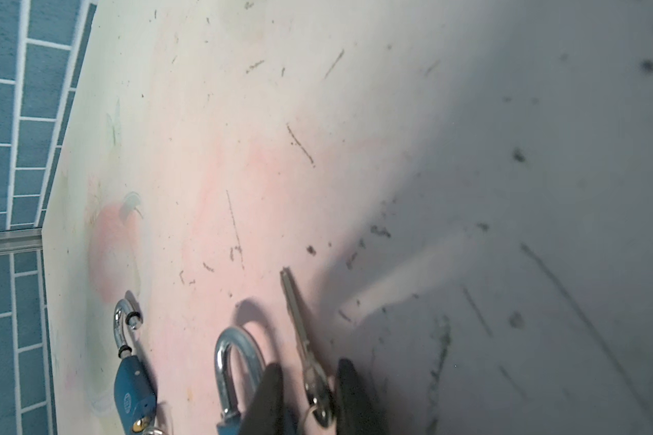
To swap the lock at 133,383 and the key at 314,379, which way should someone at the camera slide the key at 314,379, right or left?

left

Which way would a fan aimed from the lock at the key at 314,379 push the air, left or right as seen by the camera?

right

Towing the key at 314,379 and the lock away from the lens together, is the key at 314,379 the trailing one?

yes

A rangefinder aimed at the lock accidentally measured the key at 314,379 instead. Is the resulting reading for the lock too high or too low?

too low

